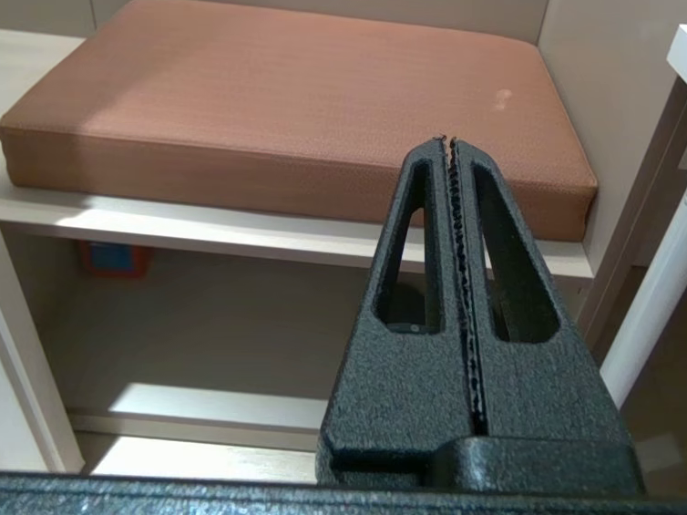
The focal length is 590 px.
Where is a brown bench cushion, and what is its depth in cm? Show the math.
Location: (223, 106)
Endpoints: (35, 85), (579, 143)
Size in pixels = sqrt((579 - 35)^2 + (143 - 85)^2) = 547 px
Actual size: about 66.4 cm
Distance = focal length * actual size / size in pixels = 590 * 66.4 / 547 = 71.6 cm
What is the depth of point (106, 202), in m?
0.679
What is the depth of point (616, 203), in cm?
62.9
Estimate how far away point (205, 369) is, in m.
0.927
